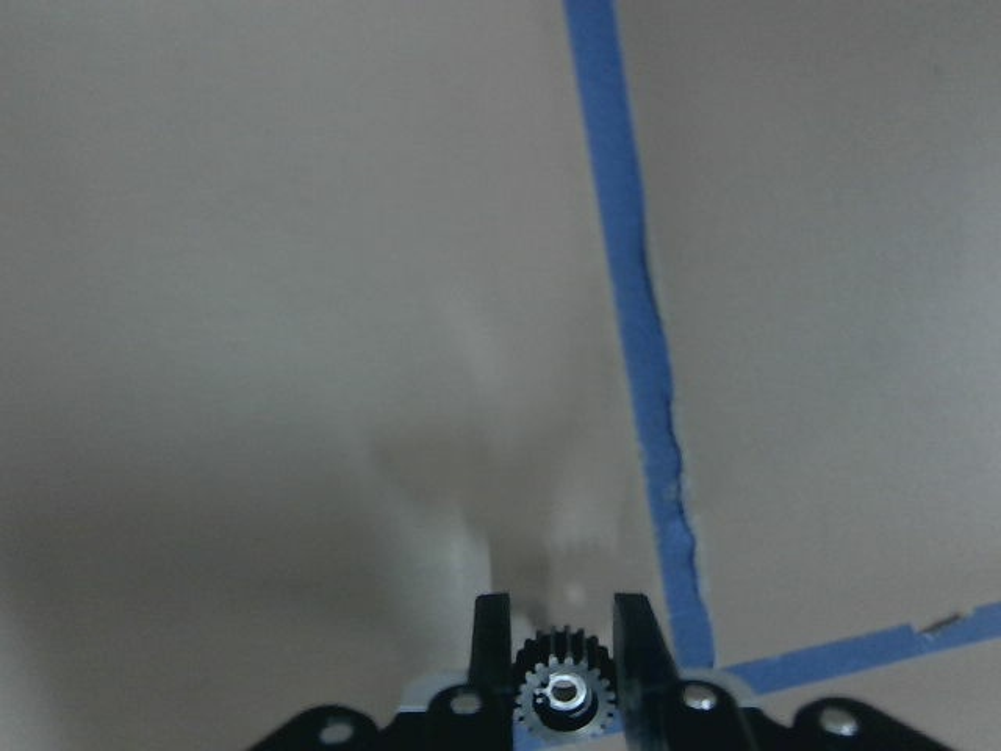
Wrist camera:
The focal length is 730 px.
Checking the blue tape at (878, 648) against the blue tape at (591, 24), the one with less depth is the blue tape at (591, 24).
